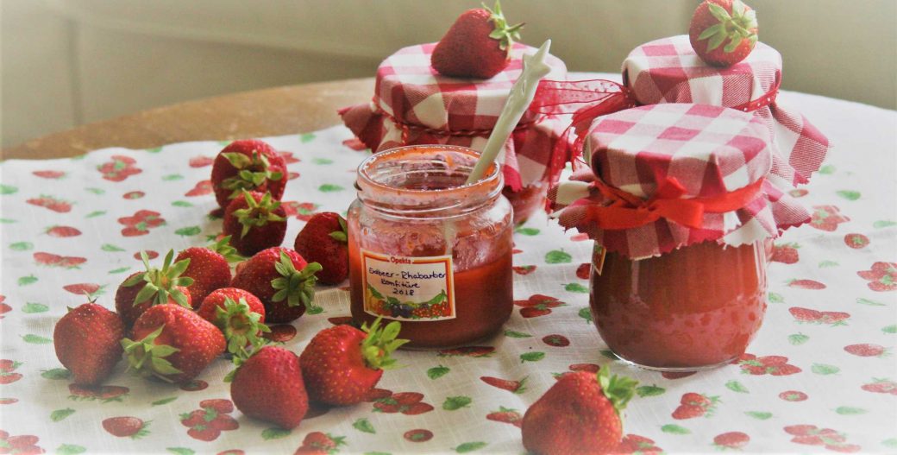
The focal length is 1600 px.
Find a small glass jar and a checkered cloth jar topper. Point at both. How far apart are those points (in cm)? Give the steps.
Small glass jar: at (429, 246), depth ≈ 72.7 cm
Checkered cloth jar topper: at (676, 180), depth ≈ 67.0 cm
Difference across the image ≈ 10.7 cm
Depth difference = 72.7 − 67.0 = 5.7 cm
Distance = √(difference across the image² + depth difference²) = √(10.7² + 5.7²) = 12.1 cm
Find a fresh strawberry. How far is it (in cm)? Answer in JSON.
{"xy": [348, 361], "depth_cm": 68.7}
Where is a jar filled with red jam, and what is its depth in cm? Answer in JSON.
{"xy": [677, 230], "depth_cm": 67.8}
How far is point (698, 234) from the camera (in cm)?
67.8
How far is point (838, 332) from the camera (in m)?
0.754
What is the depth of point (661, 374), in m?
0.720
